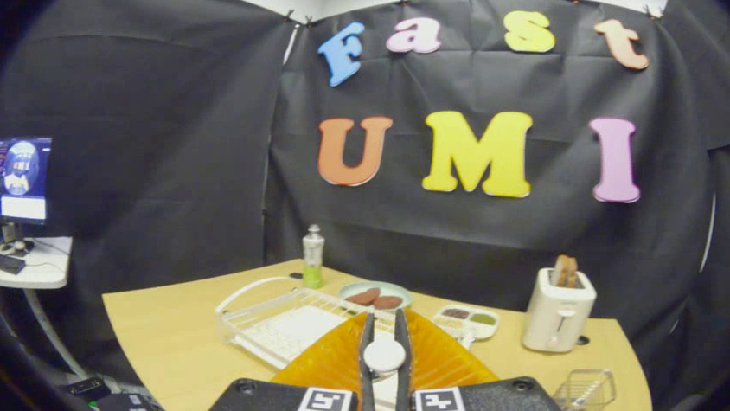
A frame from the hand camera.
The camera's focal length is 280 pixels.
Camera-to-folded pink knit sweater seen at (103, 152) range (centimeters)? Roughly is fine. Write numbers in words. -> not in view
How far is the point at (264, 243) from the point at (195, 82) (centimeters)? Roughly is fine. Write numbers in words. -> eighty-four centimetres
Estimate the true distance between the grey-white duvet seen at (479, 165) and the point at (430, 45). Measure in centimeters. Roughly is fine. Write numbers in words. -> not visible
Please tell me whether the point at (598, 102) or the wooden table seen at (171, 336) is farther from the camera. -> the point at (598, 102)
